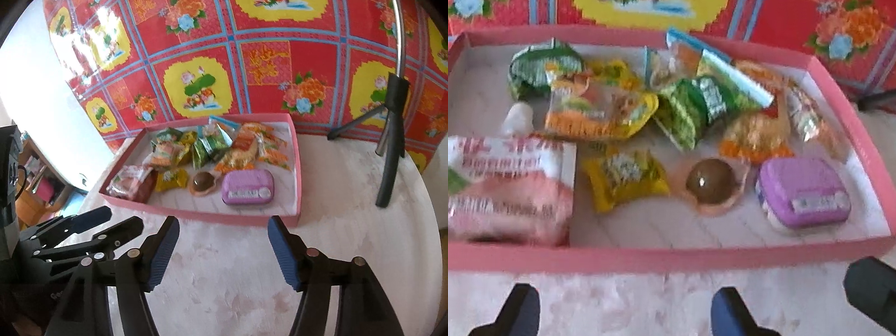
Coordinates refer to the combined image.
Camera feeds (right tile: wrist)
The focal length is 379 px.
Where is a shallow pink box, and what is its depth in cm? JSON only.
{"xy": [639, 255], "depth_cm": 15.7}
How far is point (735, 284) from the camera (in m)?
0.18
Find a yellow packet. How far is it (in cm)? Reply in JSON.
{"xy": [622, 178], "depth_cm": 19.0}
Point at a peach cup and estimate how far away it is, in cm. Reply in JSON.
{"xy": [709, 185], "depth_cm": 20.0}
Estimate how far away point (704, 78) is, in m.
0.21
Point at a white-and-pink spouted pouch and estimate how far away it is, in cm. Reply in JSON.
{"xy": [499, 185], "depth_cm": 16.1}
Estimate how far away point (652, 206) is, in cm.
20.1
